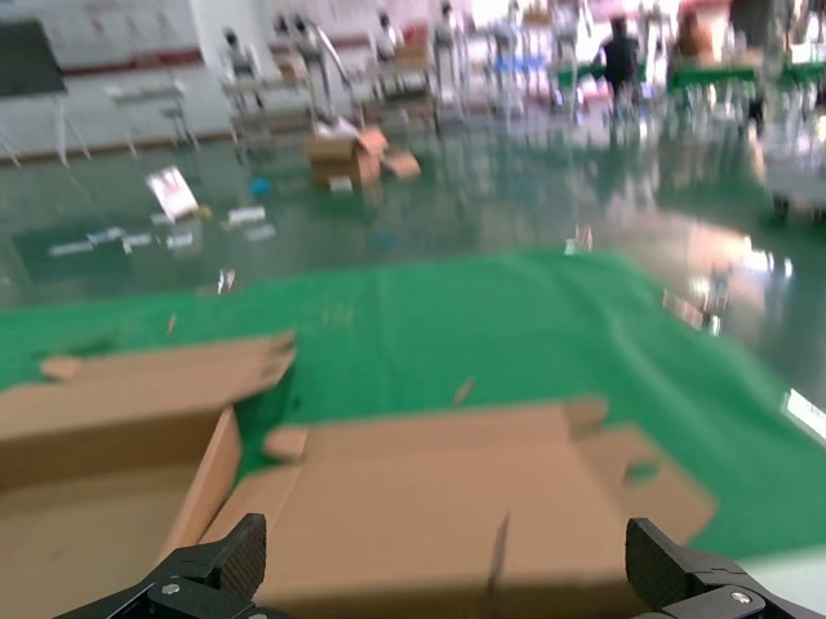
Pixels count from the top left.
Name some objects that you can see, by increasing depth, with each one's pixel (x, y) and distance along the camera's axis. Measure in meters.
1. cardboard box: [522, 512], 0.330 m
2. open brown cardboard box: [116, 466], 0.448 m
3. green table: [533, 324], 0.624 m
4. green table: [791, 74], 3.874 m
5. cardboard box: [356, 159], 4.020 m
6. black display board: [29, 66], 5.744 m
7. cardboard box: [292, 66], 5.933 m
8. green table: [564, 76], 6.194 m
9. cardboard box: [418, 52], 6.238 m

